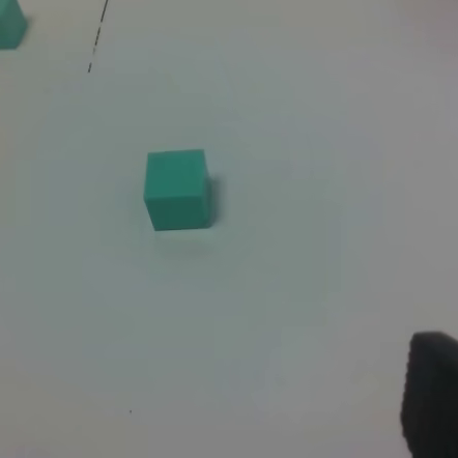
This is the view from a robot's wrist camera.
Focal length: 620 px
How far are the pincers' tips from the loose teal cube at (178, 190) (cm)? Approximately 29.0 cm
